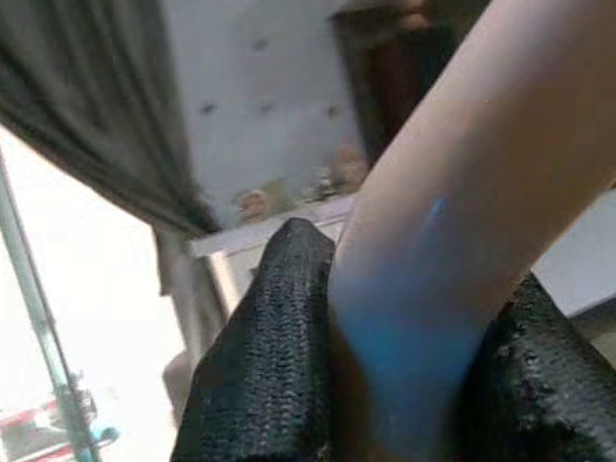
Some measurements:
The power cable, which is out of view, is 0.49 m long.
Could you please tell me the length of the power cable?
It is 0.49 m.
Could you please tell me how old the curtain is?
I'm sorry, but I can't tell the curtain's age from a photo.
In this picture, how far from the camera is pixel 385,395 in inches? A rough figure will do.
Close to 3 inches.
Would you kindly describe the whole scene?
A blurred, pale beige rod-like object with a bluish tint near its lower end fills much of the foreground, with dark, textured gripper fingers beside it. Behind it, the tilted view shows a gathered grey curtain by a very bright window or opening, and a pale surface with small, indistinct items on it.
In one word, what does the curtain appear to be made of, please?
Fabric
